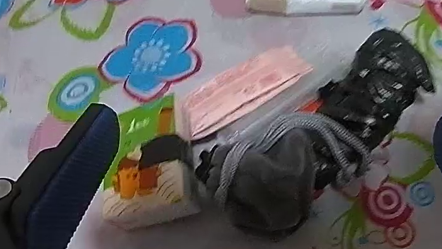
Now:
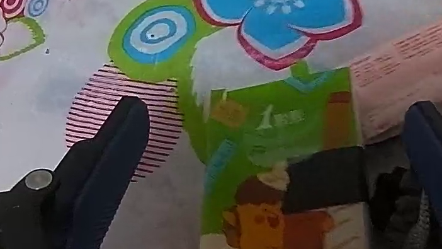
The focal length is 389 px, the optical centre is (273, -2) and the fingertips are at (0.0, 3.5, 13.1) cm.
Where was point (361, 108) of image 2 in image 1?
[187, 118]
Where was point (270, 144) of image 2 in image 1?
[133, 138]
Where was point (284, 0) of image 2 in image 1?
[153, 62]
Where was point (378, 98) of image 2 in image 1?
[199, 111]
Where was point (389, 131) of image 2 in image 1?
[206, 129]
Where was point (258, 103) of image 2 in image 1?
[129, 119]
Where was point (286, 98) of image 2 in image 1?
[142, 114]
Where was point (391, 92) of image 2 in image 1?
[206, 107]
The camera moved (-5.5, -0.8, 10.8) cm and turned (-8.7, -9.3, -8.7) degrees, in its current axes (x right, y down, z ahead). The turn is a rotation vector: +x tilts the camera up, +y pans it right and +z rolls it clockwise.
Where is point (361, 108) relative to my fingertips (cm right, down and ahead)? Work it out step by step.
Same point in image 1: (187, 118)
Lens distortion: too large to triangulate
Depth ≈ 14.2 cm
Right of the camera ≈ 3.4 cm
Down from the camera ≈ 4.2 cm
From the fingertips = (right, down, depth) - fingertips = (3.4, 4.2, 14.2) - (0.0, 3.5, 13.1) = (3.4, 0.7, 1.1) cm
Between the fingers? maybe
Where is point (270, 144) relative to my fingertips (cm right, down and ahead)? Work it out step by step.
Same point in image 1: (133, 138)
Lens distortion: too large to triangulate
Depth ≈ 11.7 cm
Right of the camera ≈ -0.1 cm
Down from the camera ≈ 4.6 cm
From the fingertips = (right, down, depth) - fingertips = (-0.1, 4.6, 11.7) - (0.0, 3.5, 13.1) = (-0.1, 1.1, -1.4) cm
Between the fingers? yes
